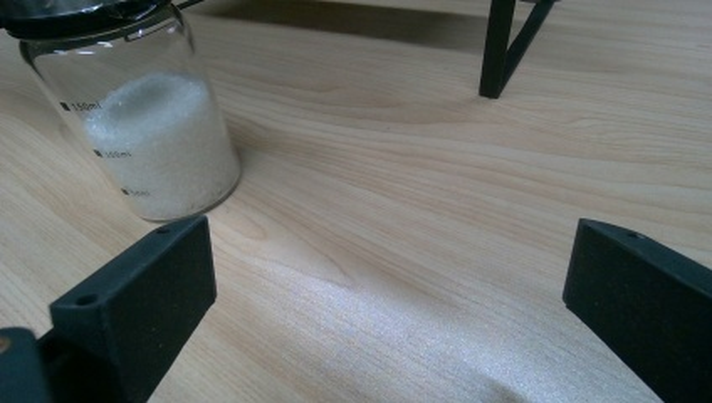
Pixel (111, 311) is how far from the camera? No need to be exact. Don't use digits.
six centimetres

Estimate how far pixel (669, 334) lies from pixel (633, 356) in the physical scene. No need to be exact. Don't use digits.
one centimetre

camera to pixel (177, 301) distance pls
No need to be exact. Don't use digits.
eight centimetres

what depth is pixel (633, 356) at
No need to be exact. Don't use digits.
eight centimetres

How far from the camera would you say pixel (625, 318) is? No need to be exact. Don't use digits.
eight centimetres

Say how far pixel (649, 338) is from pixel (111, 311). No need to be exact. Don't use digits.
ten centimetres

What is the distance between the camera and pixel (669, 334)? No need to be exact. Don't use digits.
seven centimetres

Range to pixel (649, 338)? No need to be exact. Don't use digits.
seven centimetres

